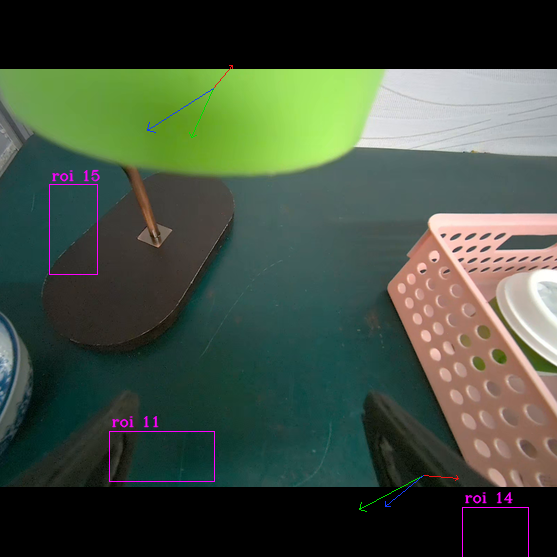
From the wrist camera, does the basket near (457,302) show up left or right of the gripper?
Should be right.
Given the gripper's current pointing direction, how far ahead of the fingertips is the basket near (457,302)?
7.5cm.
